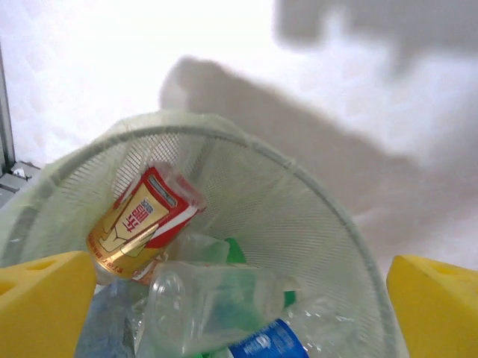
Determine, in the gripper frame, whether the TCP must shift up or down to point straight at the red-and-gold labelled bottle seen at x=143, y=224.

down

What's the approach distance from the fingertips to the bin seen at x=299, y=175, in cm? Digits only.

19.6

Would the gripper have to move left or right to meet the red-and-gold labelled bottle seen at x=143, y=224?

left

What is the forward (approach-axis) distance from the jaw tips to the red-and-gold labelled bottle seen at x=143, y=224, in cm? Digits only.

12.0

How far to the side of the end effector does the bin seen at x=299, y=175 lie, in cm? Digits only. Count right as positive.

5.8

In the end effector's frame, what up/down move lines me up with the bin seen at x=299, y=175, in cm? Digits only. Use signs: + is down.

7.4

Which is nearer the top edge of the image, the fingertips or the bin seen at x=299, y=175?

the bin seen at x=299, y=175

